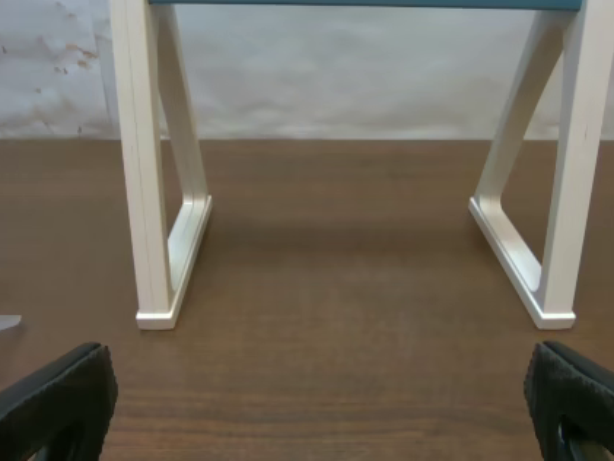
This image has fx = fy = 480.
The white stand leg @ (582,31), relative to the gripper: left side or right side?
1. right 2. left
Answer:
1. right
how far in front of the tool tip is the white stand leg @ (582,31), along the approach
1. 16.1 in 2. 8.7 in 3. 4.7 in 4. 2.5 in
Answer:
2. 8.7 in
